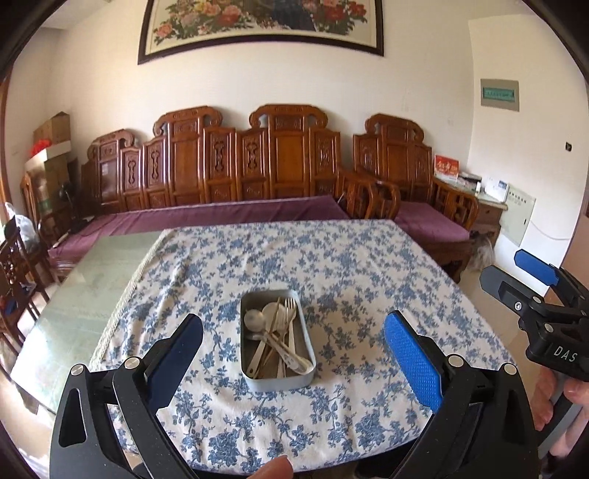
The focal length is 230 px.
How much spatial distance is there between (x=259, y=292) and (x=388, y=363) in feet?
1.02

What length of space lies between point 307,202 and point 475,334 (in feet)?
3.93

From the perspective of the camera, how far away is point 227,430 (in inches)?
10.41

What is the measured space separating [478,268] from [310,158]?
5.362ft

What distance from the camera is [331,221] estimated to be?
92.6cm

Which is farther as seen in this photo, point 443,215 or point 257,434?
point 443,215

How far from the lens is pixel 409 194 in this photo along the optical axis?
156.9 centimetres

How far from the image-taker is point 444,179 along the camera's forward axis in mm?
1511

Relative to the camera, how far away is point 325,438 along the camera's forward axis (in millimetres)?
262

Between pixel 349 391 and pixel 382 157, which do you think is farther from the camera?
pixel 382 157

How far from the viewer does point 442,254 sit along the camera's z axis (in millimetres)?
1137

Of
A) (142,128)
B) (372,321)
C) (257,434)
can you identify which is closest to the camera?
(257,434)

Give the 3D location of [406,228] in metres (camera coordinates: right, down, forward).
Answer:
(0.597, -0.116, 1.099)

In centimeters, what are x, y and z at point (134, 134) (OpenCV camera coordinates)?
(-120.2, -87.5, 121.8)

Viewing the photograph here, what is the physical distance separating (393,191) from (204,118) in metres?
1.27

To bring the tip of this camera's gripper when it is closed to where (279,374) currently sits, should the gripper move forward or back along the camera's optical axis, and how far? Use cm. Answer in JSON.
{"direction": "forward", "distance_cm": 23.3}

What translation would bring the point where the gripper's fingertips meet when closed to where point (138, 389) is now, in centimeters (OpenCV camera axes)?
(-5.4, 1.3, -7.7)

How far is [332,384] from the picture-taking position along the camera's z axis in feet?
1.14

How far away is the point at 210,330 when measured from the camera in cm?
44.6

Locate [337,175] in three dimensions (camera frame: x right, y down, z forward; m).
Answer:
(0.298, -0.512, 1.473)

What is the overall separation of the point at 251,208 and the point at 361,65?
133.0 centimetres

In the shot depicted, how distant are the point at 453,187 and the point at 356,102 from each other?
0.95m

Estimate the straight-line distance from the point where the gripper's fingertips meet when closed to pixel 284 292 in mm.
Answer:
362

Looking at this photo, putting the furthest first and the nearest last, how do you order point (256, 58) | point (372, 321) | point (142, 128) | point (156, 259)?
point (142, 128) > point (256, 58) > point (156, 259) > point (372, 321)

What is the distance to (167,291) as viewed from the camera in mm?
530

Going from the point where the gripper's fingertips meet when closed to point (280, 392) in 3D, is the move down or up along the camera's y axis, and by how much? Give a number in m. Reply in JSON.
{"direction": "down", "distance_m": 0.210}

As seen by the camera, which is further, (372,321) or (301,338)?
(372,321)
